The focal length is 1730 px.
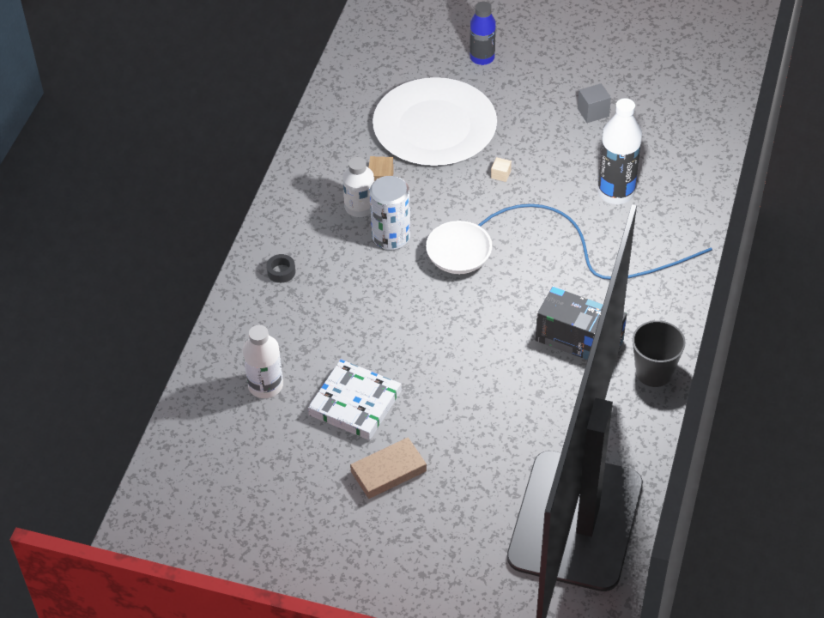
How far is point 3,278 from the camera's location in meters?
4.160

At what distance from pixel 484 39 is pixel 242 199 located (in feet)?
4.138

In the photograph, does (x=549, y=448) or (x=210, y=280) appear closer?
(x=549, y=448)

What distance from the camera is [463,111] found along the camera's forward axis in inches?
124.72

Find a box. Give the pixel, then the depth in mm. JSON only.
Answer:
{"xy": [569, 322], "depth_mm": 2762}

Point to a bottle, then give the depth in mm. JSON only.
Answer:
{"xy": [357, 187], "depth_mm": 2954}

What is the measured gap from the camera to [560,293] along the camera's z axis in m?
2.799

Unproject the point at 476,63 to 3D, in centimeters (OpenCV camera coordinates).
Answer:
(12.2, -46.1, 325.2)

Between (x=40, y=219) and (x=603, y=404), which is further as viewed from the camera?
(x=40, y=219)

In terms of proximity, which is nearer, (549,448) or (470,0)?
(549,448)

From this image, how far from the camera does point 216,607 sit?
90.44 inches

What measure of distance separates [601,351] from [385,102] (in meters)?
0.968

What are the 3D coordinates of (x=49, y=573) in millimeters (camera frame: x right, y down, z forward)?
(-495, 362, 2364)

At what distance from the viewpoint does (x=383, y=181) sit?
2.897 m

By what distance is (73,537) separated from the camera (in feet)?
12.128

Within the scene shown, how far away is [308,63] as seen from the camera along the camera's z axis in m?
4.621

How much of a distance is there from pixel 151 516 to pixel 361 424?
353mm

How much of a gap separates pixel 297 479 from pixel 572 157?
82.6 centimetres

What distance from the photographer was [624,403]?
9.021 ft
